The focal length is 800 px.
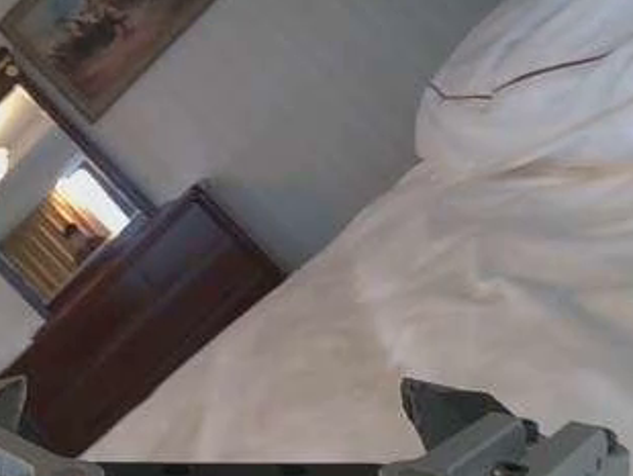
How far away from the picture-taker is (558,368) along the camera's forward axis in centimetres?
53.7

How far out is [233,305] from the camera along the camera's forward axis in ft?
10.01

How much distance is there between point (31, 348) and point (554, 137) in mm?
2577

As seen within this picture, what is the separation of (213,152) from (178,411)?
7.538ft

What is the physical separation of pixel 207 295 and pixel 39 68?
1262 millimetres

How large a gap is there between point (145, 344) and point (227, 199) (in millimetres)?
768

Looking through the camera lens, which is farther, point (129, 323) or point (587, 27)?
point (129, 323)

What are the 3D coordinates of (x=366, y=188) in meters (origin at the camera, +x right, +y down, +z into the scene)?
(0.201, -0.210, 3.506)

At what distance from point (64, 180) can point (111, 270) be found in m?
0.60

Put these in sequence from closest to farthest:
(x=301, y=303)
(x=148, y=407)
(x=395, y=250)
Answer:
(x=395, y=250) < (x=301, y=303) < (x=148, y=407)

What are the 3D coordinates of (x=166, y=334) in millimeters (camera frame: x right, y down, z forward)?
(-577, 370, 3041)

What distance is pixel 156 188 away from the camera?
3430 mm

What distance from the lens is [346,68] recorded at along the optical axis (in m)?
3.46

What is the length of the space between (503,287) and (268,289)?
2.40 m

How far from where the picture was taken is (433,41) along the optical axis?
3481mm

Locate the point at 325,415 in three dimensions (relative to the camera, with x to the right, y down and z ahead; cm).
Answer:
(0.6, 16.9, 78.2)

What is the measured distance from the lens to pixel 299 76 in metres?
3.44

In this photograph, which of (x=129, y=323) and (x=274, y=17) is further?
(x=274, y=17)

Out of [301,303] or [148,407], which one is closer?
[301,303]

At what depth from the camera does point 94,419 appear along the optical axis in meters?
3.04

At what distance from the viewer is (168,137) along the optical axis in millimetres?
3414

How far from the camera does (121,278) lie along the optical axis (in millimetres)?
3005

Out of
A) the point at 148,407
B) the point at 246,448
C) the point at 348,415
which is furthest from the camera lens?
the point at 148,407
